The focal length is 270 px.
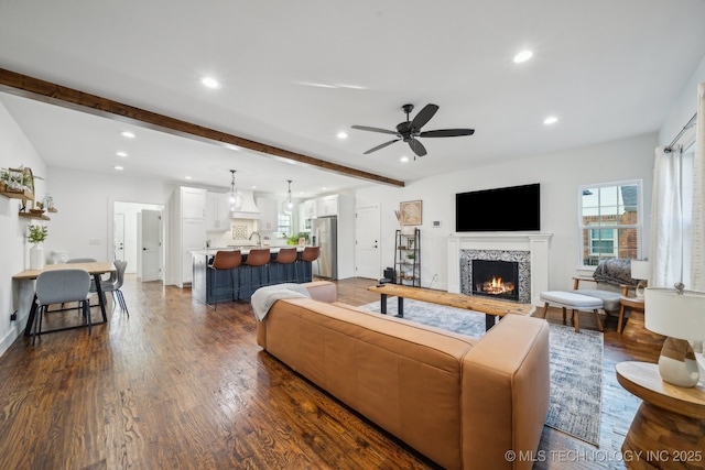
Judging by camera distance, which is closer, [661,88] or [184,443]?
[184,443]

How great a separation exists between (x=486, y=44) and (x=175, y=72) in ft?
8.19

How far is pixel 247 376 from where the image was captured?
2314mm

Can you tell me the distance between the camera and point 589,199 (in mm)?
4316

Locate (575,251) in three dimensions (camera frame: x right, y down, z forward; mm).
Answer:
(3596, 266, 4367)

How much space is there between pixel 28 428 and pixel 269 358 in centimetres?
155

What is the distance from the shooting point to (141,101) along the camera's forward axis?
277 centimetres

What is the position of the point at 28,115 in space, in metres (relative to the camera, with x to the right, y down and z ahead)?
(-3.75, -1.39, 3.13)

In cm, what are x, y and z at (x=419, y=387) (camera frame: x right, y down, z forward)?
(34, 78, 138)

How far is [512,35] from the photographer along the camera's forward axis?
1900 mm

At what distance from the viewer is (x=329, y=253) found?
7641 millimetres

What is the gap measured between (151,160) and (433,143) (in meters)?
4.89

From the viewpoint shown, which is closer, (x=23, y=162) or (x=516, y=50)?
(x=516, y=50)

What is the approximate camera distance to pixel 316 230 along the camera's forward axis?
26.7 ft

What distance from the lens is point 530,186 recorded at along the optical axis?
4773 mm

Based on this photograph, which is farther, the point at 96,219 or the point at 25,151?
the point at 96,219

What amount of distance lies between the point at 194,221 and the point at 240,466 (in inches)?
252

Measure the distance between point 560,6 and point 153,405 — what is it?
3.77 m

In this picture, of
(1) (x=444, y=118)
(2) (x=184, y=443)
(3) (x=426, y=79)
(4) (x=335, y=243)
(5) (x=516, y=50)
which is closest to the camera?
(2) (x=184, y=443)

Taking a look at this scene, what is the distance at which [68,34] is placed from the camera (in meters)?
1.87

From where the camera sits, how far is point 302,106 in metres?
2.91

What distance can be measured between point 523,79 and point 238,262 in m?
4.61

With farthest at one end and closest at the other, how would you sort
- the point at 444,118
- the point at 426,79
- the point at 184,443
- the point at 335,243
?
1. the point at 335,243
2. the point at 444,118
3. the point at 426,79
4. the point at 184,443
